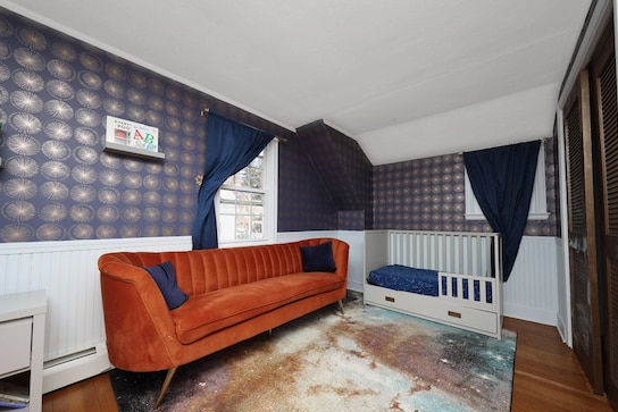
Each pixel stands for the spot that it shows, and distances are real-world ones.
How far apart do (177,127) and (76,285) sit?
149cm

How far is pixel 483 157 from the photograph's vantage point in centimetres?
306

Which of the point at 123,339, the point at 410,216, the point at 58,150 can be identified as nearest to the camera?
the point at 123,339

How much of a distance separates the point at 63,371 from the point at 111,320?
530 millimetres

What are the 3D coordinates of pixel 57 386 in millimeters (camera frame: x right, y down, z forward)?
(-1607, 1163, 1599)

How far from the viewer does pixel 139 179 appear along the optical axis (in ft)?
7.00

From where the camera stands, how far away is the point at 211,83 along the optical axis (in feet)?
8.16

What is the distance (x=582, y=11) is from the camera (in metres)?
1.50

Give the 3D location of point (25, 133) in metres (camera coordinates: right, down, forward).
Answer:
(-1.84, -0.47, 1.70)

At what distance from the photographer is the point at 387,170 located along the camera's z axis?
4.00m

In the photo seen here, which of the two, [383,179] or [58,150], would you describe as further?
[383,179]

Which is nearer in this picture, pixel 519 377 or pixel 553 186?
pixel 519 377

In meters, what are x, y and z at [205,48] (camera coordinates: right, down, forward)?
(-0.79, -1.20, 1.98)

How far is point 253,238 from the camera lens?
3035 mm

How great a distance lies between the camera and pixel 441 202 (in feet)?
11.2

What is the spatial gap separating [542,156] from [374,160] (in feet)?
6.75

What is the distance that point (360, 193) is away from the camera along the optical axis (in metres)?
3.86

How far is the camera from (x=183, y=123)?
2439 mm

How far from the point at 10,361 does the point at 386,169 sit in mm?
4111

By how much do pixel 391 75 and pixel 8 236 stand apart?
3024 millimetres

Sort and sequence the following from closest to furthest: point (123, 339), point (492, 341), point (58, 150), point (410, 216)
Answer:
point (123, 339) < point (58, 150) < point (492, 341) < point (410, 216)

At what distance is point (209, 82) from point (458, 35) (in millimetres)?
2126

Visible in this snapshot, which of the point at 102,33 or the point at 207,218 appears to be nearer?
the point at 102,33
